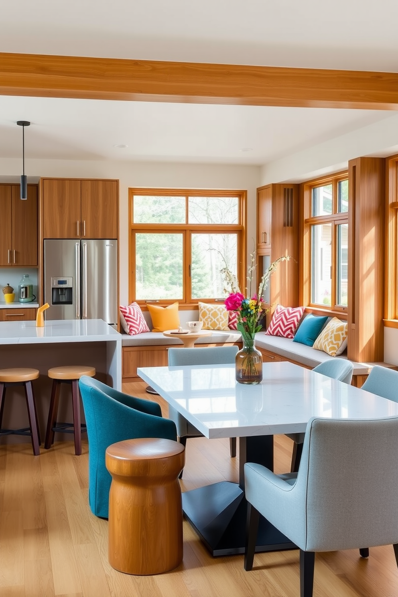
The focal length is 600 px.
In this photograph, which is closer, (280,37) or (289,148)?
(280,37)

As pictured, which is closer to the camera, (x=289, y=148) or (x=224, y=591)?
(x=224, y=591)

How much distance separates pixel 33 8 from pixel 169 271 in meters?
5.30

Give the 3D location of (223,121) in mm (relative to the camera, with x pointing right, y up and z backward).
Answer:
(218, 1561, -5336)

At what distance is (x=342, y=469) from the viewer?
6.79 feet

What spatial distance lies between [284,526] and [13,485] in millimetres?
2138

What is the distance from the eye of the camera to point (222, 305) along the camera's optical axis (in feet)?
26.4

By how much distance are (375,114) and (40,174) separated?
4024 mm

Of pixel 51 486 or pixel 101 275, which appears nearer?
pixel 51 486

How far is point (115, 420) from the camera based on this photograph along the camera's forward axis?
3074 millimetres

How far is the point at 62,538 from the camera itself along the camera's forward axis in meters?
3.01

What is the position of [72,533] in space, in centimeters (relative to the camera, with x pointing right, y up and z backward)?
(-64, -119, -307)

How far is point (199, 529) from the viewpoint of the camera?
9.77 feet

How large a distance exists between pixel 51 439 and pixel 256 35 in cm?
312

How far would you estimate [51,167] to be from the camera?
7305 millimetres

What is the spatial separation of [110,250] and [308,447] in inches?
213

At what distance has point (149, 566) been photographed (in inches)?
103

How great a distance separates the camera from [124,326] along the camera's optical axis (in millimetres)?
7473

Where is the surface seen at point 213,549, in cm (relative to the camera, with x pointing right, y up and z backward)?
(7, -116, -280)

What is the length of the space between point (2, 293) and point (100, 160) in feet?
6.99

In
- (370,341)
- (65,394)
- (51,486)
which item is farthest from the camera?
(370,341)

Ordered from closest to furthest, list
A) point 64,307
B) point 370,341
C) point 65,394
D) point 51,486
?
point 51,486 < point 65,394 < point 370,341 < point 64,307

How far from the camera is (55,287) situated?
7.09 m
